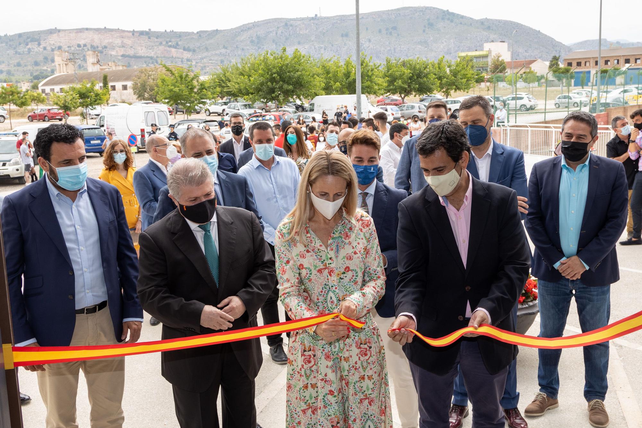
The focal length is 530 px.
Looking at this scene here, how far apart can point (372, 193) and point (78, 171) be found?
1.98 metres

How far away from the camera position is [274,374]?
4.90m

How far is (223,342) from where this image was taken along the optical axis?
116 inches

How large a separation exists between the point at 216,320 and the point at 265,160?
296 cm

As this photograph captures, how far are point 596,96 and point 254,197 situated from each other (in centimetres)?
2600

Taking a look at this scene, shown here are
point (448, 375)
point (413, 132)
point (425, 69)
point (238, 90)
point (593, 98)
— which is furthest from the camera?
point (425, 69)

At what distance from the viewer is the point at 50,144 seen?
3.29 metres

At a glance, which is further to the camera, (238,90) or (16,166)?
(238,90)

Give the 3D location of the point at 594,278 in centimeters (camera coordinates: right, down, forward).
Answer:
(195, 46, 379)

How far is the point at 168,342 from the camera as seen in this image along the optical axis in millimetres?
2840

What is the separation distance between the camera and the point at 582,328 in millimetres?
3965

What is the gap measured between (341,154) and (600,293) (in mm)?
2265

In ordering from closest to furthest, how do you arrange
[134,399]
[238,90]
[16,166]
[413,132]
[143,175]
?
[134,399] < [143,175] < [413,132] < [16,166] < [238,90]

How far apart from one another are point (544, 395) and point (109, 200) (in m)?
3.45

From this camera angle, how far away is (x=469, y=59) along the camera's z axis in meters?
60.8

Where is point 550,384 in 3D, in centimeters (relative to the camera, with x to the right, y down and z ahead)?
(174, 130, 404)

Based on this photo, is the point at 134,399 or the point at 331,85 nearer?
the point at 134,399

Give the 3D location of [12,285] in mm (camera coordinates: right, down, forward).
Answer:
(-1800, 417, 3092)

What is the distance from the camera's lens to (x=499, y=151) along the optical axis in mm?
4207

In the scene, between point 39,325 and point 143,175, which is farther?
point 143,175

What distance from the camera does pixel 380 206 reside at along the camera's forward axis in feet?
12.5

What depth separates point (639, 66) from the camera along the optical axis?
27.6 m

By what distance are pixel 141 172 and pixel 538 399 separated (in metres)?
4.22
